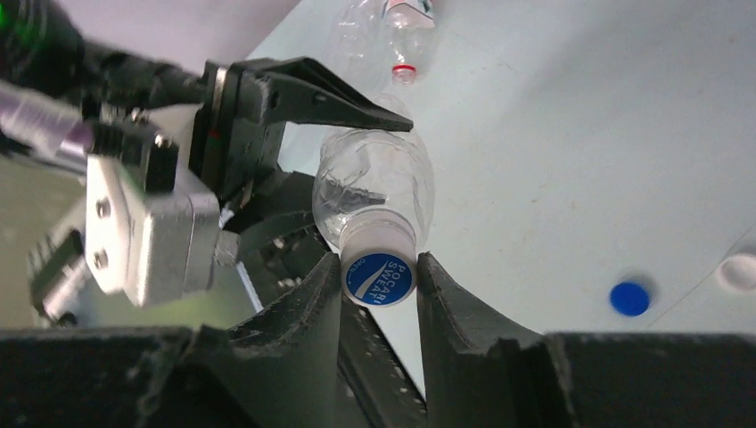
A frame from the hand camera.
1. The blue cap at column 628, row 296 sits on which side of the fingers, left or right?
Right
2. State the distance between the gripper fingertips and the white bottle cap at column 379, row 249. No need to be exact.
Around 0.02 meters
